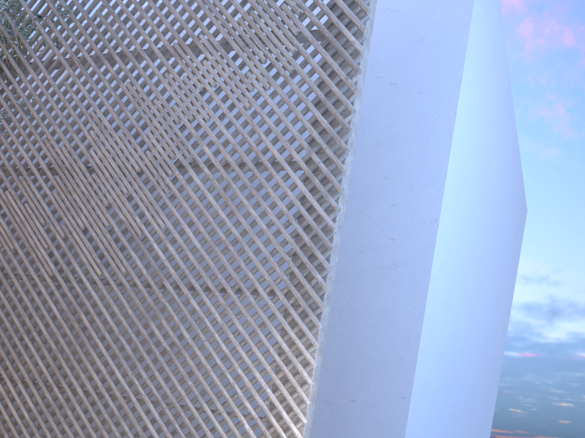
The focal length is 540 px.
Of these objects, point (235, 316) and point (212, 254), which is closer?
point (235, 316)

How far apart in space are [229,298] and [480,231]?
8.37 ft

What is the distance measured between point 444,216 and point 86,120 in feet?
8.60

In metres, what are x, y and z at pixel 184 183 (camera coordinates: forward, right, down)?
(3.82, -0.69, -0.20)

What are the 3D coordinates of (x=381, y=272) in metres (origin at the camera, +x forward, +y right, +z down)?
(4.21, 0.66, 0.38)

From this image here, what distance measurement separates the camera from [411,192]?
171 inches

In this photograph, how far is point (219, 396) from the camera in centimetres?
326

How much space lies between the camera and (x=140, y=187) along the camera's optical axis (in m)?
3.95

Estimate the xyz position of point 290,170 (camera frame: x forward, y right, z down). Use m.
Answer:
(3.58, -0.01, -0.26)

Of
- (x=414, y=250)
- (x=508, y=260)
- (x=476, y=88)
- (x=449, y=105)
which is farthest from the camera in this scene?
(x=508, y=260)

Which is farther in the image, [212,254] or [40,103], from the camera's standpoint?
[212,254]

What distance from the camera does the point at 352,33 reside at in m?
3.84

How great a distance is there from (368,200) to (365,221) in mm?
160

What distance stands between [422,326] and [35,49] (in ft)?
11.4

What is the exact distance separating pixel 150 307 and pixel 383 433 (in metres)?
1.85

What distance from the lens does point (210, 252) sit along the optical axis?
3660 mm

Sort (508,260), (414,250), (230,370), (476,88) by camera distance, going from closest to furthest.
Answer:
(230,370) → (414,250) → (476,88) → (508,260)

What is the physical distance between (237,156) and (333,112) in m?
1.76

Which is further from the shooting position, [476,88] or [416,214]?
[476,88]

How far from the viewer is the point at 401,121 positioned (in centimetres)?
460

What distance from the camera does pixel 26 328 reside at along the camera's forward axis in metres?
5.78

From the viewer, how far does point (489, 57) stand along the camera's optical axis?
5.34 metres

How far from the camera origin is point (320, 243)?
341 cm
